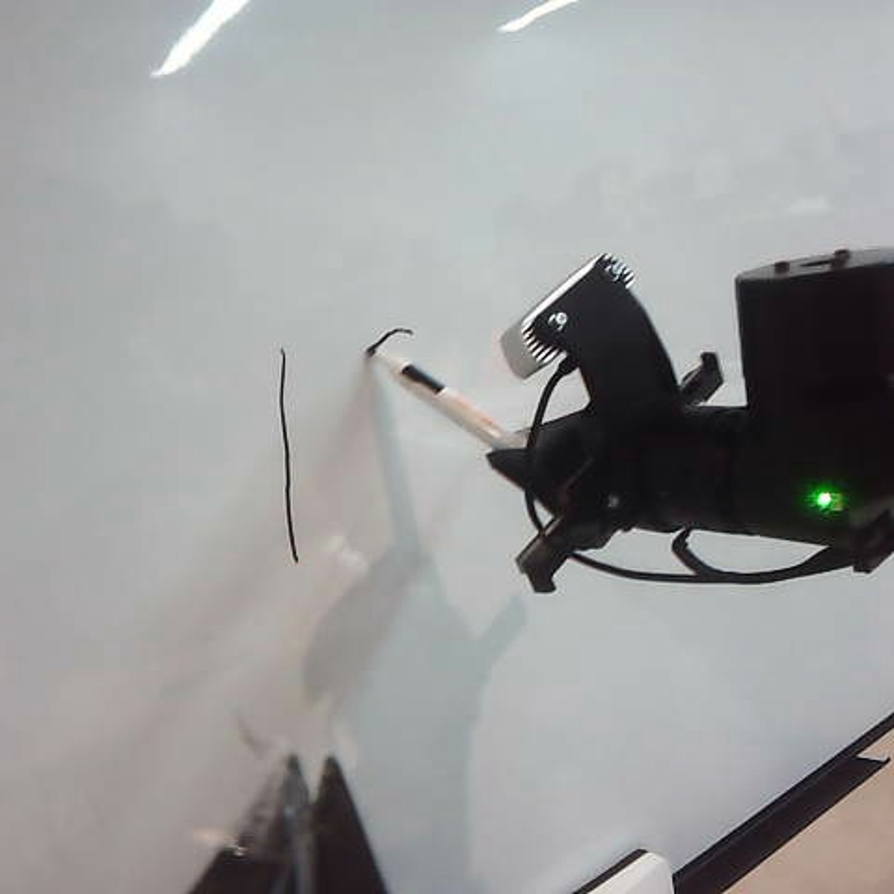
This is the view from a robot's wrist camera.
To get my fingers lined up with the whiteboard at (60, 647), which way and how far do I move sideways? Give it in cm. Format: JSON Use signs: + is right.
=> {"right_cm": -16.9}
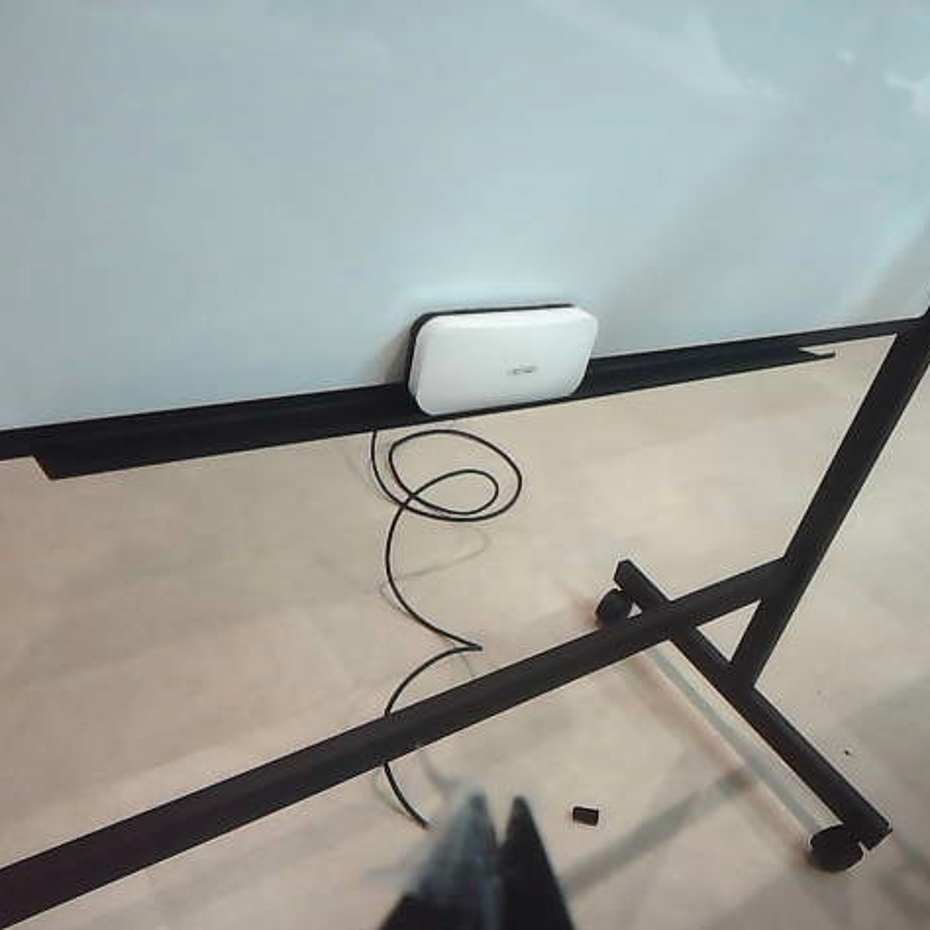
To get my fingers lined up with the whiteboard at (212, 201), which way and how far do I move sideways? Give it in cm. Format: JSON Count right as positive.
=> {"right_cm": -16.5}
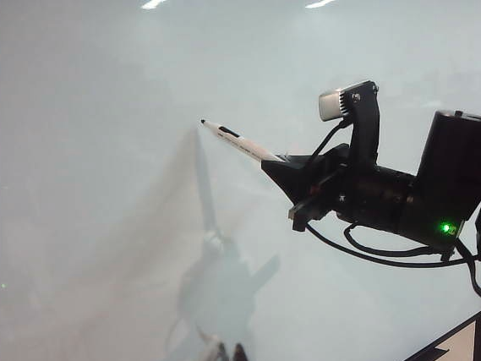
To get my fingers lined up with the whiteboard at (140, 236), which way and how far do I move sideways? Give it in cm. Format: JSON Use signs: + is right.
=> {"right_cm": -14.3}
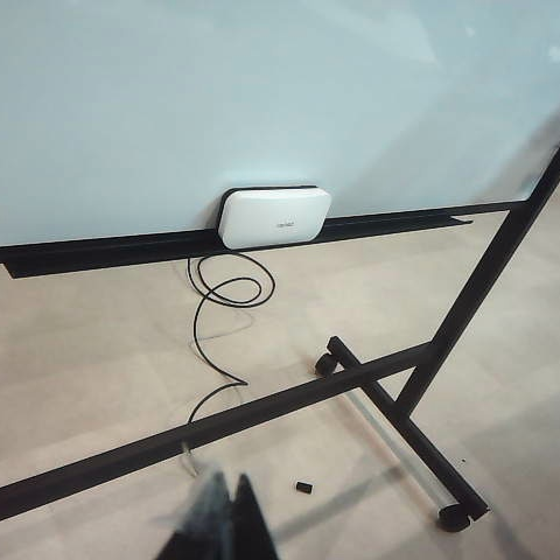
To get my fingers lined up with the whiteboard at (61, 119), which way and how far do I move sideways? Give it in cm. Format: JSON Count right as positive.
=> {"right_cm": -15.8}
